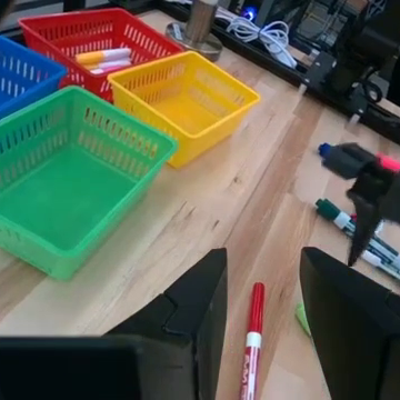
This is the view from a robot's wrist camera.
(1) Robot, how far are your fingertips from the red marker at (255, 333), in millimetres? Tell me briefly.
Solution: 187 millimeters from the fingertips.
